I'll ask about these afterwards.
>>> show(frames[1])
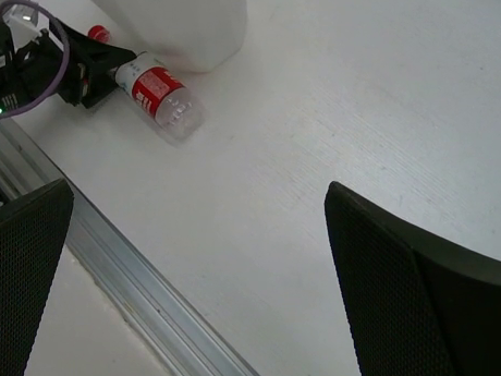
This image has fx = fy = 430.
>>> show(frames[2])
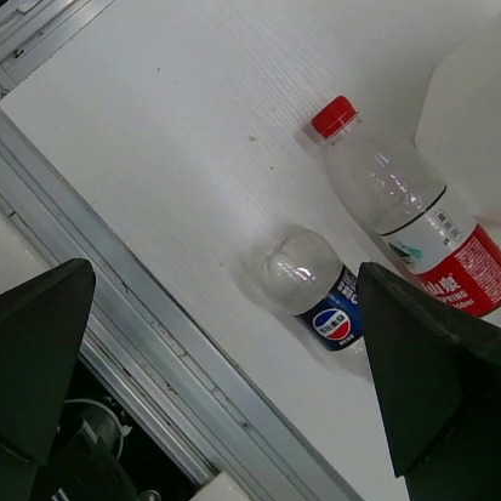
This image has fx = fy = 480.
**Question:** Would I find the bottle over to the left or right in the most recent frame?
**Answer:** Right

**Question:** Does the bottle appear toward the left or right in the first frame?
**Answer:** Left

